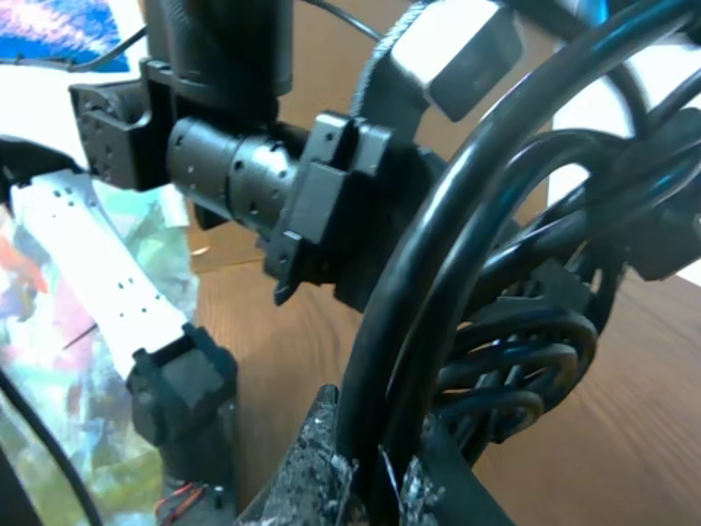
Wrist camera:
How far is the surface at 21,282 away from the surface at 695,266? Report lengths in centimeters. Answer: A string stretched from the surface at 21,282 to the surface at 695,266 would measure 122.1 cm.
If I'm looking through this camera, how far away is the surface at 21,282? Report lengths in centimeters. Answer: The estimated depth of the surface at 21,282 from the camera is 94.2 cm.
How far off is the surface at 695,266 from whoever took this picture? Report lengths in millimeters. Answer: The camera sees the surface at 695,266 at a depth of 742 mm.
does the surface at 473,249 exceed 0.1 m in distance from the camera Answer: No
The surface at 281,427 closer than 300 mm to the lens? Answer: No
